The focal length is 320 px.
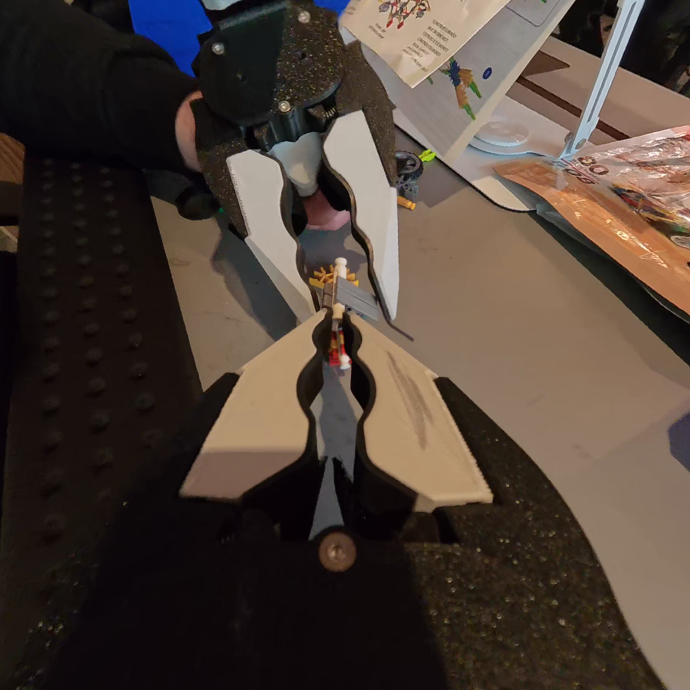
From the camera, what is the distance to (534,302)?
24.6 centimetres

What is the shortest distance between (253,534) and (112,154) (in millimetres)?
360

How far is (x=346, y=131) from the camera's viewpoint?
0.16m

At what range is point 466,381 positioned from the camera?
0.687ft

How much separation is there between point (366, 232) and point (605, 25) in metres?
2.13

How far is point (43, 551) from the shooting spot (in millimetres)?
138

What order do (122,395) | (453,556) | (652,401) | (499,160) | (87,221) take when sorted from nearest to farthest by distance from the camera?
1. (453,556)
2. (122,395)
3. (652,401)
4. (87,221)
5. (499,160)

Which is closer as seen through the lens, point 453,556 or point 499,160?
point 453,556

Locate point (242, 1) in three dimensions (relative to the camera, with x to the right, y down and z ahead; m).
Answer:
(-0.048, -0.159, 0.149)

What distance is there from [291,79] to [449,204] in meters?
0.20

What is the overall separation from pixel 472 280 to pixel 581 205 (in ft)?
0.40

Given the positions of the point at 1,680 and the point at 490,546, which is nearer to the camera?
the point at 490,546

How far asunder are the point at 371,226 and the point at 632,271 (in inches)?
8.31

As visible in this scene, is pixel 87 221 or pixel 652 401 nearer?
pixel 652 401

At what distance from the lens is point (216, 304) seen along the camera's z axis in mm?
239

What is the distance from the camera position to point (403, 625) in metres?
0.04

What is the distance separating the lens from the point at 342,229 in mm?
286

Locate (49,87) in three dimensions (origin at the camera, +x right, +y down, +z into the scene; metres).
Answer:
(-0.227, -0.198, 0.244)

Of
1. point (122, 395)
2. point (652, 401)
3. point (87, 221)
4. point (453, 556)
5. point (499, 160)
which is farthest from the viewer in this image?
point (499, 160)

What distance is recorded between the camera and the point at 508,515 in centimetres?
6.1

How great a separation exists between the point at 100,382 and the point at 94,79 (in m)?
0.23

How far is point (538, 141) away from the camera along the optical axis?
0.36 metres

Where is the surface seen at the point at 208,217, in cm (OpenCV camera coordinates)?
(-12.5, -11.5, 28.9)
